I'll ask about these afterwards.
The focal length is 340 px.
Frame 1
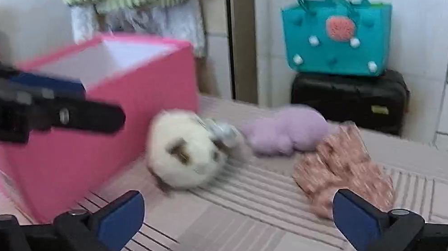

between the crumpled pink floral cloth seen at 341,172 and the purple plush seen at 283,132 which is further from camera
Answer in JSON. {"value": "purple plush"}
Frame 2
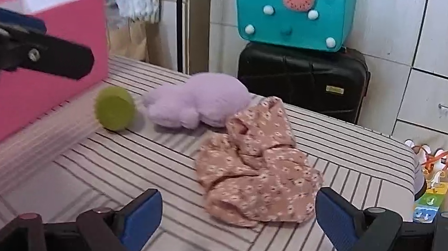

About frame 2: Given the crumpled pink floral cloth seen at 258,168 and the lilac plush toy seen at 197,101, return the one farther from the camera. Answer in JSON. {"value": "lilac plush toy"}
